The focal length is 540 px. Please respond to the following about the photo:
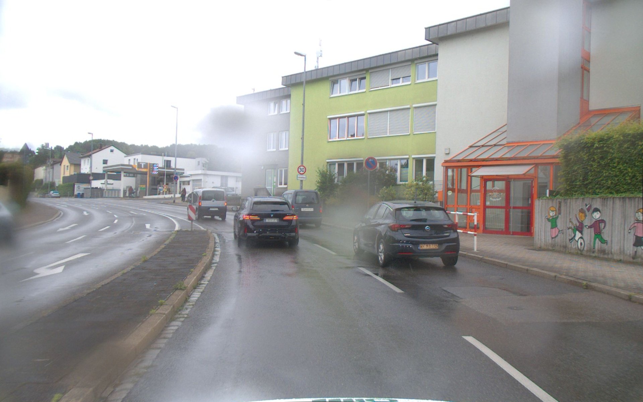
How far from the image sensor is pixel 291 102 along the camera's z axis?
146 ft

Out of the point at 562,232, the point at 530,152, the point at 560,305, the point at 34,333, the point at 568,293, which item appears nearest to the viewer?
the point at 34,333

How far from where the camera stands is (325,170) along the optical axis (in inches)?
1640

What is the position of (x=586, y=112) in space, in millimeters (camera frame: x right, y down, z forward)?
(12181, -3818, 25340)

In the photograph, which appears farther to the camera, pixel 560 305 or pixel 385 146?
pixel 385 146

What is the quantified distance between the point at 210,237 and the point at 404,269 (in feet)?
27.7

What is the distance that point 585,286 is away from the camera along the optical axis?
366 inches

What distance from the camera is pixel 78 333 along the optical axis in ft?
18.0

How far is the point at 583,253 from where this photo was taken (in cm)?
1391

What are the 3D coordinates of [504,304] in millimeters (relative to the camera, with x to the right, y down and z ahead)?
(2569, 1463, 7823)

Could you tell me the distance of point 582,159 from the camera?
1546 centimetres

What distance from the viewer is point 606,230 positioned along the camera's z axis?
1348 cm

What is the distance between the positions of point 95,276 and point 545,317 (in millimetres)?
8078

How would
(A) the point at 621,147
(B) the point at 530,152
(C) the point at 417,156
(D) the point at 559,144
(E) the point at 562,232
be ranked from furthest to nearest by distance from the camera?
(C) the point at 417,156 > (B) the point at 530,152 > (D) the point at 559,144 > (E) the point at 562,232 > (A) the point at 621,147

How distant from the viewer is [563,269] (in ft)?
35.1

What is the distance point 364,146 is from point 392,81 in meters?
4.81

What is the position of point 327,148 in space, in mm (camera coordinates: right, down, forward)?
(21, -3634, 41685)

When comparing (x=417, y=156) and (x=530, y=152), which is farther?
(x=417, y=156)

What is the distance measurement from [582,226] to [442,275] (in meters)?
5.42

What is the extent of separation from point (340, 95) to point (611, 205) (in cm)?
2930

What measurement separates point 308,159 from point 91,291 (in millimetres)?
35378

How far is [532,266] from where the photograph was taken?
440 inches
